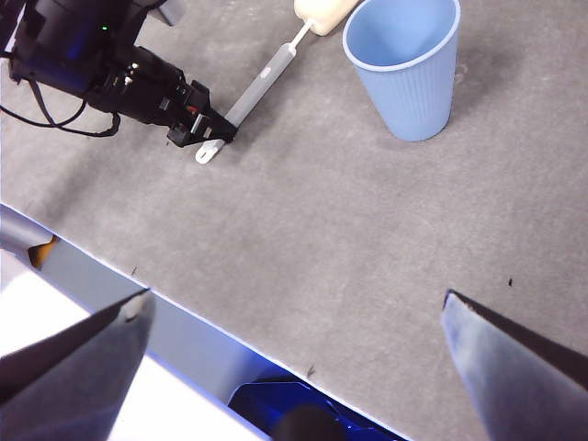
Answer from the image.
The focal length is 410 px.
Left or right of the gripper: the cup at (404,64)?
right
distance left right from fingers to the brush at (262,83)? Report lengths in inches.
left: 1.6 in
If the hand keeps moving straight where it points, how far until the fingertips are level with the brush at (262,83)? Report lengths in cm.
approx. 36.1 cm
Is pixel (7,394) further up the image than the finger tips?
no
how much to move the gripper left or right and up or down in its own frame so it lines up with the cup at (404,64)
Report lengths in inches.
right: 2.7 in; up: 2.7 in
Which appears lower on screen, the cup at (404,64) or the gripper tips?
the gripper tips
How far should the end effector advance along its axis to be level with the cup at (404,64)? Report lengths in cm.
approx. 18.1 cm
